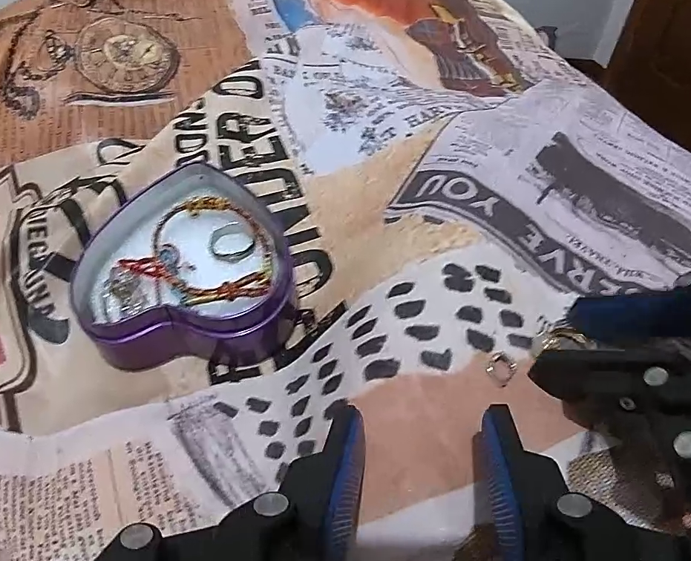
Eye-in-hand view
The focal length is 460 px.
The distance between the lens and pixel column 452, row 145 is 23.1 centimeters.
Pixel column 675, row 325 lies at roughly 12.9 centimeters from the camera.
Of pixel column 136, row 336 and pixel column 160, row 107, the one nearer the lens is pixel column 136, row 336.
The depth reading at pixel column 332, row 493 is 8.4 centimeters.
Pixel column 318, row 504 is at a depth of 8.1 centimeters.
